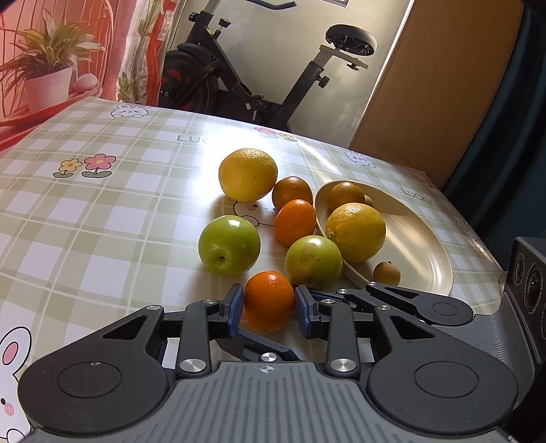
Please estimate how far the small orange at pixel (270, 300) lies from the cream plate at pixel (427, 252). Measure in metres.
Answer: Approximately 0.248 metres.
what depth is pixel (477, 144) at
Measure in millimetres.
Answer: Approximately 480 millimetres.
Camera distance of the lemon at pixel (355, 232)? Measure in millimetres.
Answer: Approximately 201 millimetres.
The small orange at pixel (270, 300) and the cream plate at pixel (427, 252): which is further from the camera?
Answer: The cream plate.
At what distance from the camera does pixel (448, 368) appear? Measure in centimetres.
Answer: Approximately 4.8 centimetres.
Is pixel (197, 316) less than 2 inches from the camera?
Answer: No.
